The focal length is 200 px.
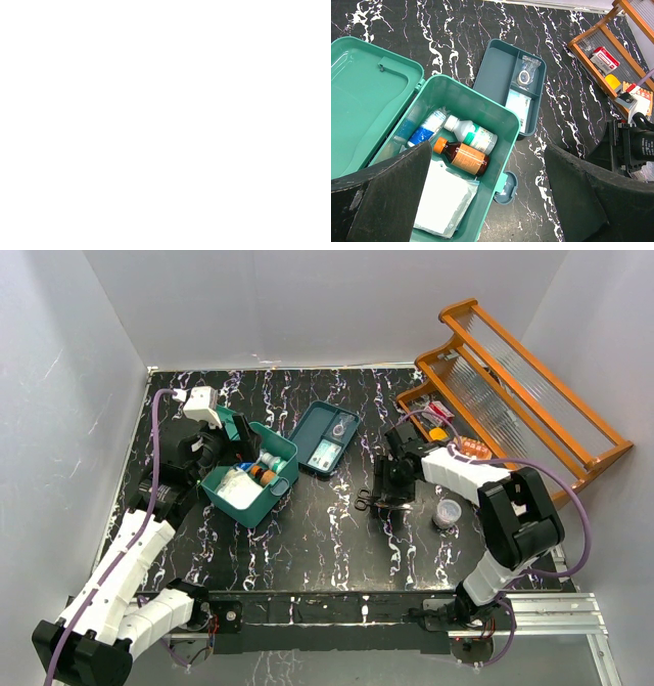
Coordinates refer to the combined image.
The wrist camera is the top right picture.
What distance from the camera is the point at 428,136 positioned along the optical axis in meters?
0.352

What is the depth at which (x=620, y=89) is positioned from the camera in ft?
1.851

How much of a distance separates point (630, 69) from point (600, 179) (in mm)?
698

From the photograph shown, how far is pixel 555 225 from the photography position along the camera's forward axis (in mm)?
402

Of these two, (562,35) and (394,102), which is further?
(562,35)

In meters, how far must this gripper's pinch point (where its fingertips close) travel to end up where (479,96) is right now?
0.168

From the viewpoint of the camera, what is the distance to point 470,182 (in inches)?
12.96

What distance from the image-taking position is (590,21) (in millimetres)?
657

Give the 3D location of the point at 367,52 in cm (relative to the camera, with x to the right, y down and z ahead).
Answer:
(-19.7, -11.4, 31.7)

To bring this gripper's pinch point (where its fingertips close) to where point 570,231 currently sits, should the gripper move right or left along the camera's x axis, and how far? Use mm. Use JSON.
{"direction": "right", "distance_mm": 44}

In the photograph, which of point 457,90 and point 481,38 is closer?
point 457,90

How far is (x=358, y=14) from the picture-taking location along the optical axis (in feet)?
1.380

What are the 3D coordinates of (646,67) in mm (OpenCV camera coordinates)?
(540, -188, 668)

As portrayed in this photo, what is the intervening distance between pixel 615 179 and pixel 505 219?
1.116 ft

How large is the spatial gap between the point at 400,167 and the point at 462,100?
24.3 cm

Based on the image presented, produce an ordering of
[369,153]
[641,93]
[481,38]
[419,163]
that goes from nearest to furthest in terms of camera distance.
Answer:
[419,163]
[369,153]
[481,38]
[641,93]

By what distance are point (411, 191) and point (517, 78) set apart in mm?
410

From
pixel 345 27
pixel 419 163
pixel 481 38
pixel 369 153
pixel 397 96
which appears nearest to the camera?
pixel 419 163

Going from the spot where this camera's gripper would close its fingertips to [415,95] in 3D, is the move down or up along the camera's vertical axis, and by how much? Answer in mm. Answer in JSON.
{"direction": "up", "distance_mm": 61}

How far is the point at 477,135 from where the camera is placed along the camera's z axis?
14.32 inches

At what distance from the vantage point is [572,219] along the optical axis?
98 mm

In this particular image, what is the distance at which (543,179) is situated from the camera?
16.77 inches

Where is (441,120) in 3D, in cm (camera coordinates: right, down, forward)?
(-8.6, -0.3, 36.4)

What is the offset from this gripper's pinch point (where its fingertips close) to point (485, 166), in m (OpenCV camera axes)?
(-0.005, 0.061, 0.208)

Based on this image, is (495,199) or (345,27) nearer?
(495,199)

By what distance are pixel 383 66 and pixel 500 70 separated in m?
0.262
